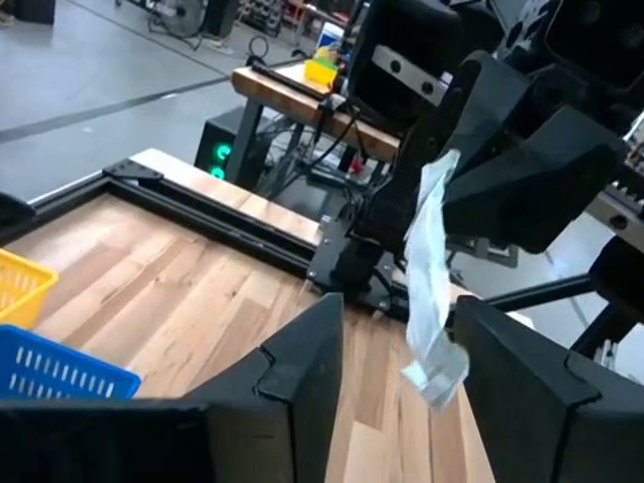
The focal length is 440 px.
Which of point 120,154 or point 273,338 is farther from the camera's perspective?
point 120,154

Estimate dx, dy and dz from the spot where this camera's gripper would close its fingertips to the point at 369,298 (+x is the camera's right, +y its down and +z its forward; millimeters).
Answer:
(48, 61, 503)

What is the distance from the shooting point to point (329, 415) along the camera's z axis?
8.6cm

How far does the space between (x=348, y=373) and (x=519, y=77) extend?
40.8cm

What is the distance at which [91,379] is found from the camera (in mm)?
343

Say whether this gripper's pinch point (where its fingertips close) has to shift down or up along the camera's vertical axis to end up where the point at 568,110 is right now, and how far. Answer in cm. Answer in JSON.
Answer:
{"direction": "up", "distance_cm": 6.9}

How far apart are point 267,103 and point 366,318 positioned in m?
1.28

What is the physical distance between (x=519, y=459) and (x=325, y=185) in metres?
2.99

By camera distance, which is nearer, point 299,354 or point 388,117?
point 299,354

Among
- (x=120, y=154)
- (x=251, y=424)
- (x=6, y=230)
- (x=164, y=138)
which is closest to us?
(x=251, y=424)

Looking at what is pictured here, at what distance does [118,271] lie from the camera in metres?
0.51

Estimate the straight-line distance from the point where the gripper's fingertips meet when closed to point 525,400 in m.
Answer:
0.04

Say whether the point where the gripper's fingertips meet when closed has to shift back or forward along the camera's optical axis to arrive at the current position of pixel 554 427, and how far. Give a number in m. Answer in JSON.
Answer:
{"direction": "back", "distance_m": 0.049}

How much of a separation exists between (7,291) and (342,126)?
133.8cm

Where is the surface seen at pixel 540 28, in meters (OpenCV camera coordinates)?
(0.094, -0.091, 0.178)

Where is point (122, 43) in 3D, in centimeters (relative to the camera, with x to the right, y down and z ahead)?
(-185.7, -185.8, 424.9)

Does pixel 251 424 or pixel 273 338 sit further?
pixel 273 338

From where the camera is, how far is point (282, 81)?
178.7 centimetres

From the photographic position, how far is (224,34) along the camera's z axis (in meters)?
4.96

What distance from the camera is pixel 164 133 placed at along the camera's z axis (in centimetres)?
295.0

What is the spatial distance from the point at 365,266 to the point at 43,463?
1.893 ft

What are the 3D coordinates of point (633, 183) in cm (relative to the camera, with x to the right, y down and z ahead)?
(12.4, -2.3, 16.0)

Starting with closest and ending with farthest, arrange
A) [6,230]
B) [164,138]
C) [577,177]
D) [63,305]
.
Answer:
[577,177] → [63,305] → [6,230] → [164,138]

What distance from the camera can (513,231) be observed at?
17.3 cm

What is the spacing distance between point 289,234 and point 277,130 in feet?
6.12

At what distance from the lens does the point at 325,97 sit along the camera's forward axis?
170.9 centimetres

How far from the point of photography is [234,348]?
0.48m
